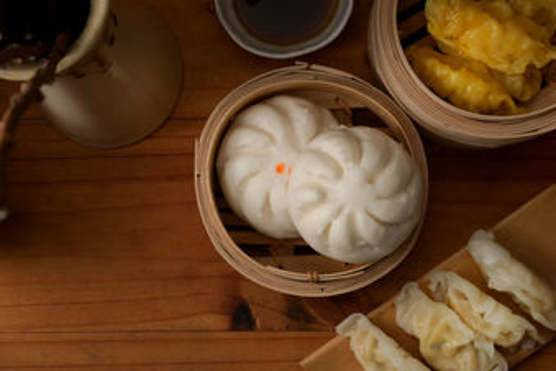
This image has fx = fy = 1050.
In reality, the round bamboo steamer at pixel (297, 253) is 15.9 centimetres wide.
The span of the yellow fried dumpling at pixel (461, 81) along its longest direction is 8.6 centimetres.
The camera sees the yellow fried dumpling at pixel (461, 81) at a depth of 70.0 centimetres.
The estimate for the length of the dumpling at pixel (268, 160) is 8.6 centimetres.
